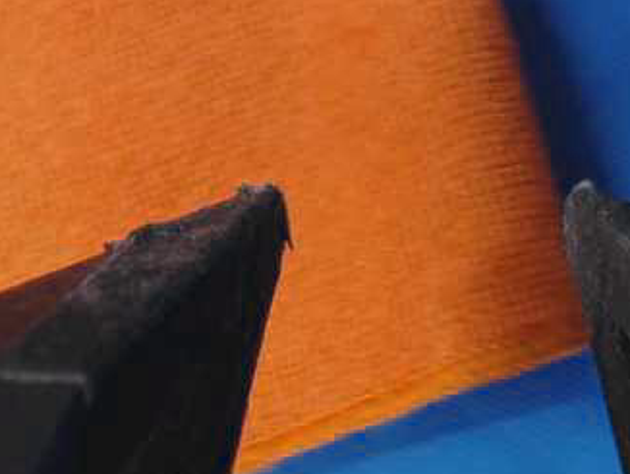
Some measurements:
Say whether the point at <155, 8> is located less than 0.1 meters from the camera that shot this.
No.
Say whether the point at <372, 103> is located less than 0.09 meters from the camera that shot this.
No.
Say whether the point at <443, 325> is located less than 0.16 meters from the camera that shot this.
No.
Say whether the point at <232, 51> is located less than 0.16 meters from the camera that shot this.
No.
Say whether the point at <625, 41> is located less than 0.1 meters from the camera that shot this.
No.
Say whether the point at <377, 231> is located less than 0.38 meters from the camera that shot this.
Yes.
